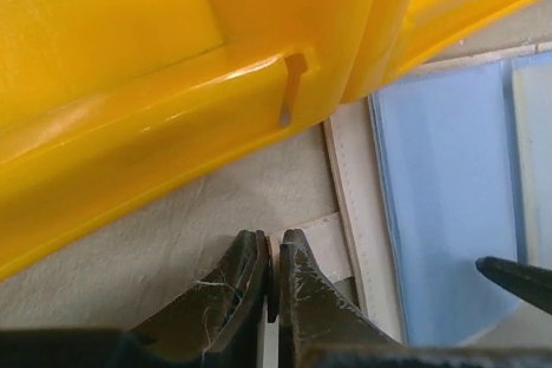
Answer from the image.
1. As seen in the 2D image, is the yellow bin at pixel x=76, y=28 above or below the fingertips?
Above.
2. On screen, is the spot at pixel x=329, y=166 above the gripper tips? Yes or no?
Yes.
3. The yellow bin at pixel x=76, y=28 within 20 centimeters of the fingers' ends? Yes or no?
Yes.
